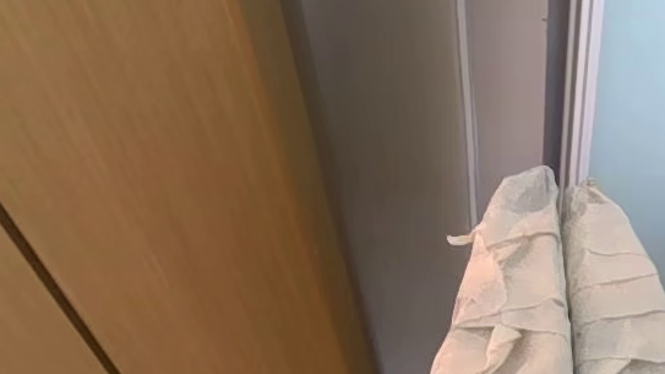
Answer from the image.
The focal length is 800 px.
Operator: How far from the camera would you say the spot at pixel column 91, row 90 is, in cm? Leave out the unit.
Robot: 31
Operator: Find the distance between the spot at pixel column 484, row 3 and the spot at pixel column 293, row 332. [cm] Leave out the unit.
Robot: 19
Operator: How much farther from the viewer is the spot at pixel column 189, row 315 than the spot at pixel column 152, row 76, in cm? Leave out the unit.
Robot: 10
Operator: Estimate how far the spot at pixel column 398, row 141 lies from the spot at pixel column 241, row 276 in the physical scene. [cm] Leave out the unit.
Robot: 14
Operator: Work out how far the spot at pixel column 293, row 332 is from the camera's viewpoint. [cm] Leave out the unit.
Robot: 41
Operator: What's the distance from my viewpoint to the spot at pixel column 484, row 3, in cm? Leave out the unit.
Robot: 40
